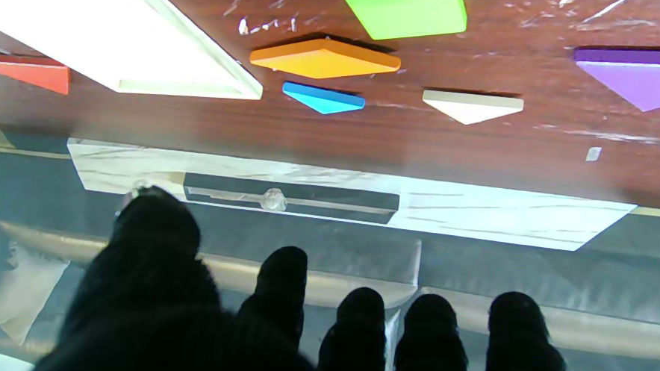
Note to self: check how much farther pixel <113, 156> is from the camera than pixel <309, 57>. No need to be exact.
466 mm.

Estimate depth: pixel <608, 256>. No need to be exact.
560 mm.

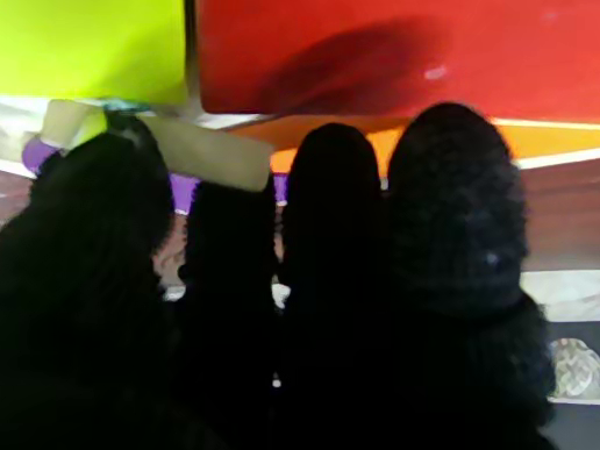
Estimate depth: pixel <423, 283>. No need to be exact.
96 mm.

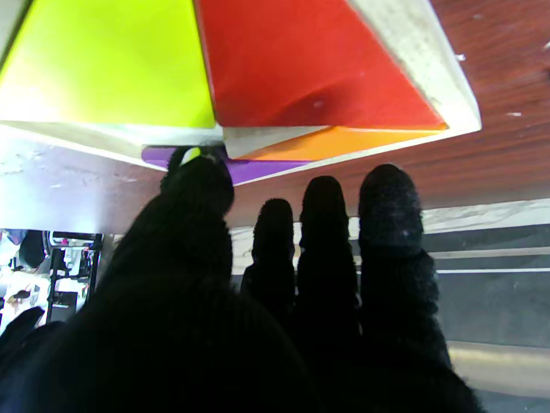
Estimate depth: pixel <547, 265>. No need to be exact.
381 mm.

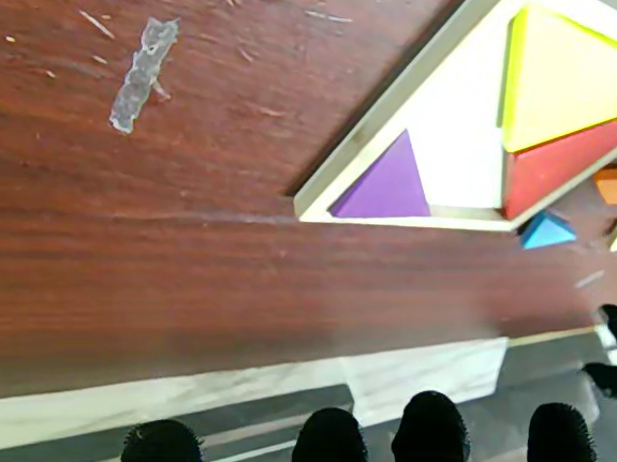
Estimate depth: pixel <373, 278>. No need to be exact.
438 mm.

